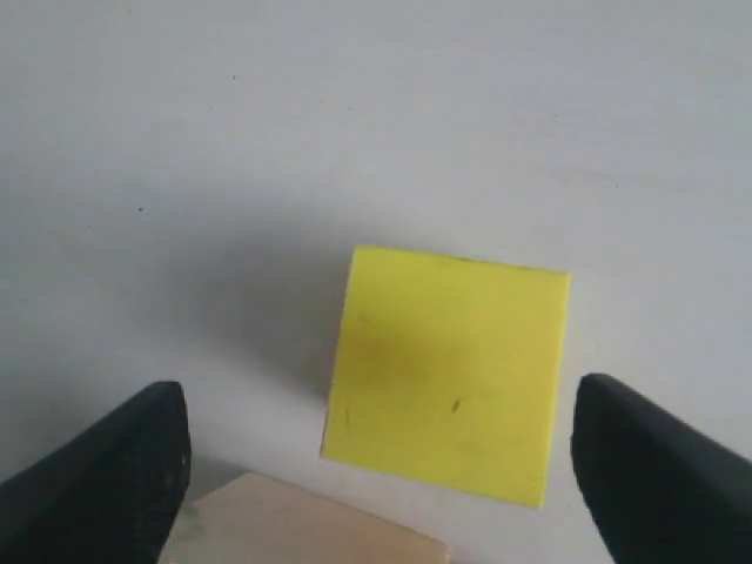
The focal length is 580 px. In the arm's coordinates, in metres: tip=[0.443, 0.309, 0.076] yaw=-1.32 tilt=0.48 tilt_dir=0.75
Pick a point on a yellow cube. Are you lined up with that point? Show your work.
Yellow cube: at (442, 398)
Where the gripper would land: (410, 392)
Error right in the image ≈ 0.009 m
Error up in the image ≈ -0.001 m
Image right, in the arm's axes = (cos(yaw), sin(yaw)) = (cos(-1.32), sin(-1.32)) = (0.248, -0.969)
Image up, in the arm's axes = (-sin(yaw), cos(yaw)) = (0.969, 0.248)
Move = error right * image right + error up * image up = 0.009 * (0.248, -0.969) + (-0.001) * (0.969, 0.248) = (0.001, -0.009) m
New position = tip + move = (0.443, 0.309) + (0.001, -0.009) = (0.444, 0.300) m
Distance to move = sqrt(0.001^2 + (-0.009)^2) = 0.009 m
Lined up (within 0.02 m)? 0.009 < 0.02, so yes
